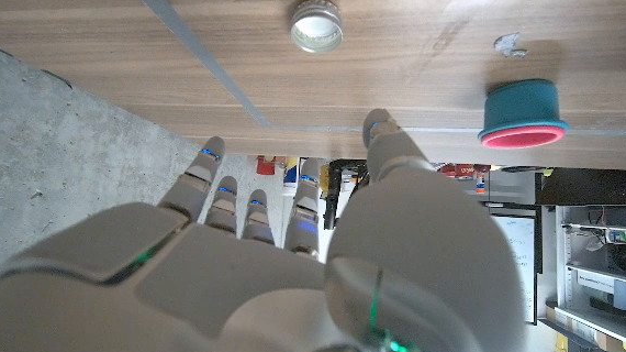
Is it the surface at (168, 25) or the surface at (90, 166) that's closer to the camera? surface at (168, 25)
Could you tell me how far apart the surface at (90, 166) and the surface at (590, 255) really are in inches? Number only. 111.9
The surface at (248, 9) and the surface at (473, 55): which one is nearer to the camera? surface at (248, 9)
